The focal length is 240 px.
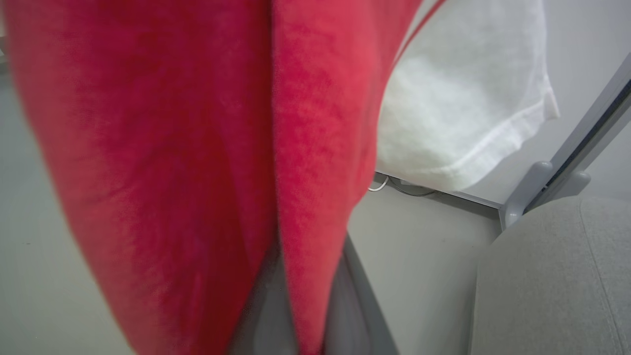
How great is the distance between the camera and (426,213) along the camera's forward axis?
0.74 m

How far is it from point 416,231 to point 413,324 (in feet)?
0.89

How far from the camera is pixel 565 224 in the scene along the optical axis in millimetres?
299

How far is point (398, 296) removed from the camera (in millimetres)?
532

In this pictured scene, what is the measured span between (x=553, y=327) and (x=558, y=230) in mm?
135

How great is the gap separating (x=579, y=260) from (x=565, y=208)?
9.7 cm

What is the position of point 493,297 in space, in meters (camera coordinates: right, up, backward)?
(0.247, -0.168, -0.319)

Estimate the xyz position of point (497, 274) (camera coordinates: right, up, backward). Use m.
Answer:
(0.265, -0.144, -0.336)

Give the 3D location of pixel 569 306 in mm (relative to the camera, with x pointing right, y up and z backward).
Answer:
(261, -135, -226)

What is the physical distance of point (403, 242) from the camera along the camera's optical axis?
2.165 ft

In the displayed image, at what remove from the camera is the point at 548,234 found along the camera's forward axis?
0.991 feet

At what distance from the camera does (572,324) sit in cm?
21.2

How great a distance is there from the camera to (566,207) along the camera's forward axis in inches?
12.57

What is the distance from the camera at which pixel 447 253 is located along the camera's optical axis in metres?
0.60

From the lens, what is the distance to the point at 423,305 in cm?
50.2
